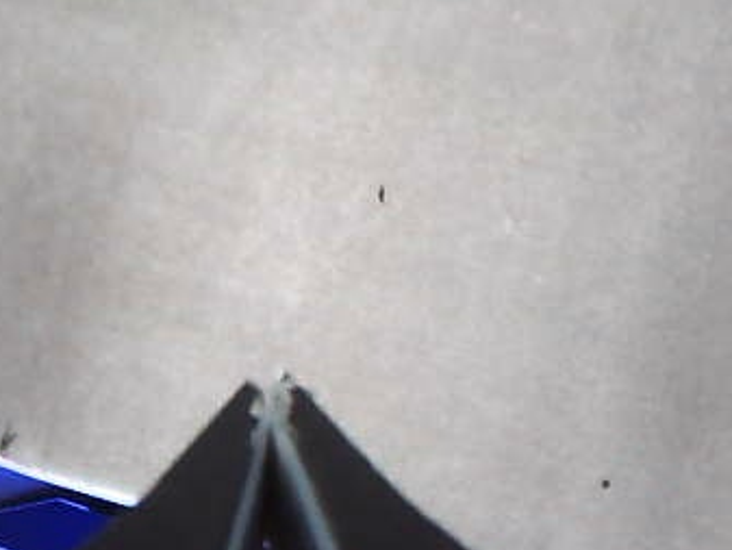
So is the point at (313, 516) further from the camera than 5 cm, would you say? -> yes
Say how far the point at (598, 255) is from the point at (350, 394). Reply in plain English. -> Close to 9.9 cm.
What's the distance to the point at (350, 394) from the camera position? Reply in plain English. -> Somewhere near 34.4 cm.
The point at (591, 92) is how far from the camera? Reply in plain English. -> The camera is 36.6 cm from the point at (591, 92).
